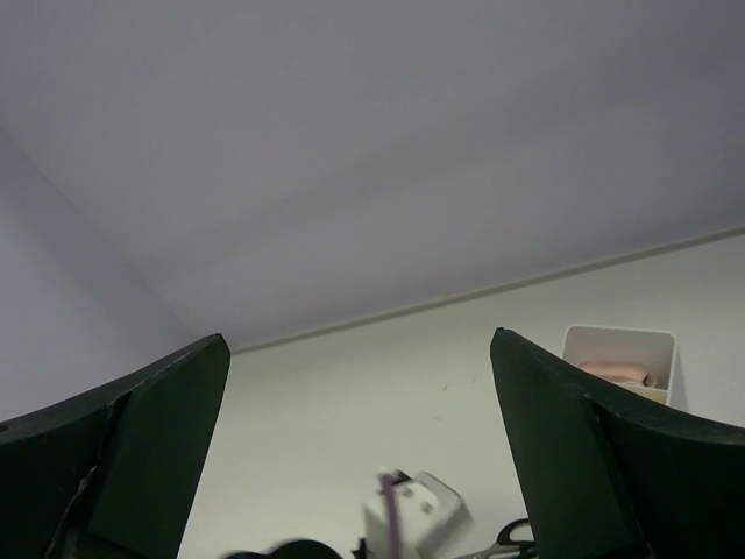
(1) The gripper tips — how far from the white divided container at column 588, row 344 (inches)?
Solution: About 14.7 in.
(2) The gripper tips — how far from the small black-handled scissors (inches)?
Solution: About 15.9 in.
